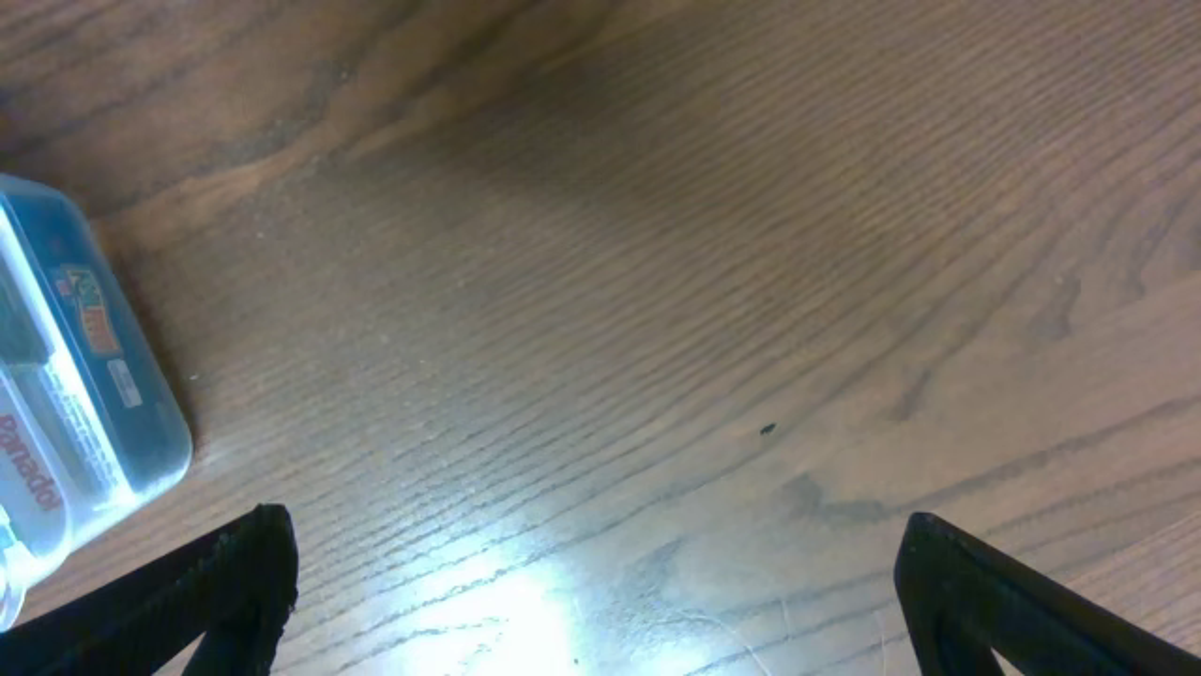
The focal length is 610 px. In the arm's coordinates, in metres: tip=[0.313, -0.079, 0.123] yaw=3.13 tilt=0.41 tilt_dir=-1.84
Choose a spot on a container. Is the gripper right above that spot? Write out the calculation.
Container: at (94, 429)
Spot straight below the gripper: (557, 417)
Gap right in the picture: about -0.142 m
Gap up in the picture: about 0.003 m
Picture right, in the arm's axes = (cos(yaw), sin(yaw)) = (cos(3.13), sin(3.13)) = (-1.000, 0.012)
Picture up, in the arm's axes = (-sin(yaw), cos(yaw)) = (-0.012, -1.000)
Move = gap right * picture right + gap up * picture up = -0.142 * (-1.000, 0.012) + 0.003 * (-0.012, -1.000) = (0.142, -0.005) m
Target = tip + move = (0.313, -0.079) + (0.142, -0.005) = (0.455, -0.084) m
Distance to move = sqrt(0.142^2 + (-0.005)^2) = 0.142 m
Lined up (within 0.02 m)? 0.142 >= 0.02, so no
